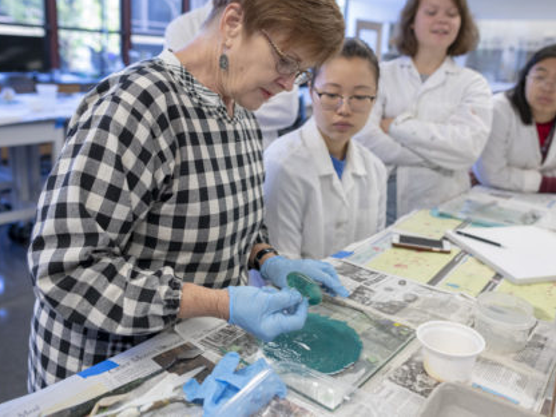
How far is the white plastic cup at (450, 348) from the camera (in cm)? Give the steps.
Edge pixels: (417, 341), (485, 341)
Real size across the line of sight: about 11.2 cm
Size in pixels = 485 - 417 = 68 px
Focal length: about 470 px
Distance from the camera = focal length * real size / size in pixels = 470 * 11.2 / 68 = 77.4 cm
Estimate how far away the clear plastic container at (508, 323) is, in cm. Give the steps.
Edge pixels: (473, 322), (536, 322)
Real size across the line of sight: about 11.8 cm
Size in pixels = 536 - 473 = 63 px
Distance from the camera = focal length * real size / size in pixels = 470 * 11.8 / 63 = 88.0 cm
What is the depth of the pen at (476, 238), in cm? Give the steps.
Edge pixels: (455, 231), (502, 246)
Real size across the line of sight: about 14.7 cm
Size in pixels = sqrt((502 - 455)^2 + (246 - 231)^2) = 49 px
Distance from the camera = focal length * real size / size in pixels = 470 * 14.7 / 49 = 141.0 cm
